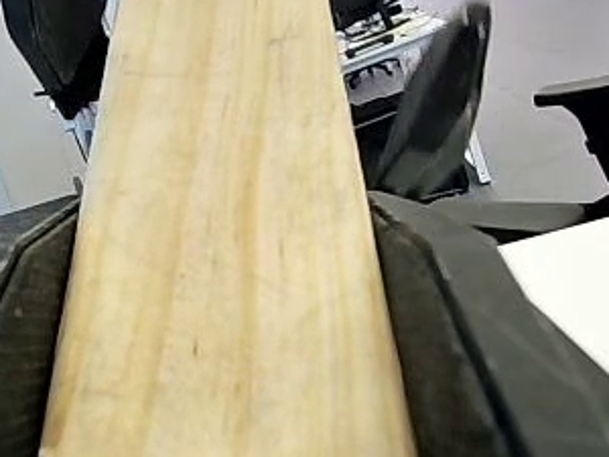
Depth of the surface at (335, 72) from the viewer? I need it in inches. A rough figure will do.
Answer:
4 inches
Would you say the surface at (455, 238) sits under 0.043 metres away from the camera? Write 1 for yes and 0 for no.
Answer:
0
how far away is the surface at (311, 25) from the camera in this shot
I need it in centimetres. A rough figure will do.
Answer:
10 centimetres
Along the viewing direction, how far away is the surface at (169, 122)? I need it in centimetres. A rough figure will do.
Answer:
9 centimetres
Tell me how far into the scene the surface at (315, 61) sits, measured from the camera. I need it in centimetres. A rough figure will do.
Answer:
10 centimetres
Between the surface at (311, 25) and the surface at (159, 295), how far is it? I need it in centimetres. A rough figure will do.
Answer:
5 centimetres
